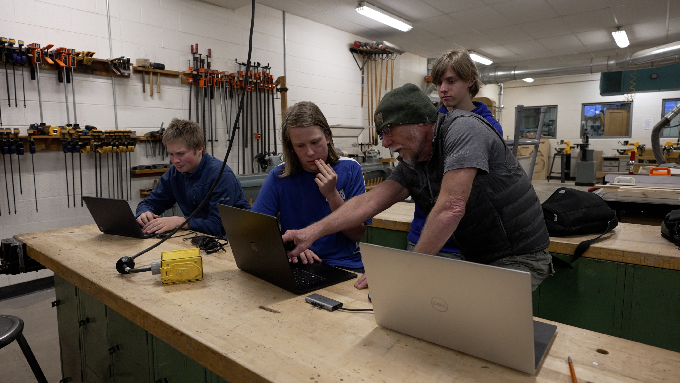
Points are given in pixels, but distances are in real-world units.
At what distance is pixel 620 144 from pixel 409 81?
18.2 feet

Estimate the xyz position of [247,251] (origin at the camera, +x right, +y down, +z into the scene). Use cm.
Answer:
(-28, 18, 119)

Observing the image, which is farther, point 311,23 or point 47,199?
point 311,23

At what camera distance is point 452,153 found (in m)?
1.10

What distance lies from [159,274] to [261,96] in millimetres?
3551

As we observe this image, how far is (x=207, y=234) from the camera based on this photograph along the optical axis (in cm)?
187

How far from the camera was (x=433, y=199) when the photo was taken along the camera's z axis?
1300 mm

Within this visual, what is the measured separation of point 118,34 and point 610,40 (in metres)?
7.35

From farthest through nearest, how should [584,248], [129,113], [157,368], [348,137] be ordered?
[348,137] → [129,113] → [584,248] → [157,368]

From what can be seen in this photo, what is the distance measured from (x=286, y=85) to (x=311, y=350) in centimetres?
428

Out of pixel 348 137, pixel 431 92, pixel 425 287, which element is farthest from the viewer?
pixel 431 92

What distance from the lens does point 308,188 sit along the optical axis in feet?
5.21

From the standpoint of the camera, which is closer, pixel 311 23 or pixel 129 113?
pixel 129 113

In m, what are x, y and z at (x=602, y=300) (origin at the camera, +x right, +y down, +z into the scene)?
(1.10, 0.46, 1.68)

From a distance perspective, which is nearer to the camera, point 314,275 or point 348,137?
point 314,275

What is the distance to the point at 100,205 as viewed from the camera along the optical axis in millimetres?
1733

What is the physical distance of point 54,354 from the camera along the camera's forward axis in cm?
231

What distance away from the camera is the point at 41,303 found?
2970 mm

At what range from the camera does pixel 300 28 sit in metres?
5.11

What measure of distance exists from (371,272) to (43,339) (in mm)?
2627

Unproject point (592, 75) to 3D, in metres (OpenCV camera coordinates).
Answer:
(5.96, -2.73, 9.33)

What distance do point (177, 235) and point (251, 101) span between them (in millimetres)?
2883

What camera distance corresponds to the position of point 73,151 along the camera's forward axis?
3010 mm
